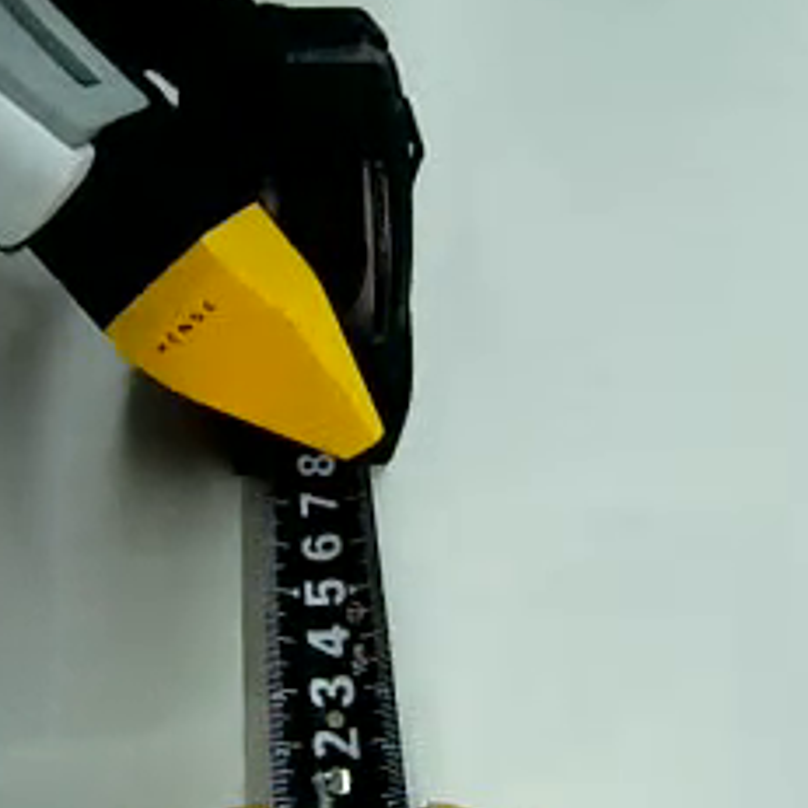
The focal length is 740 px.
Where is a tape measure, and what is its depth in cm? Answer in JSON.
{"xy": [327, 655], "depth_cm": 12.3}
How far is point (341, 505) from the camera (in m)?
0.145
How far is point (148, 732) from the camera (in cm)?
14.3
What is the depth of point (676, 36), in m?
0.326
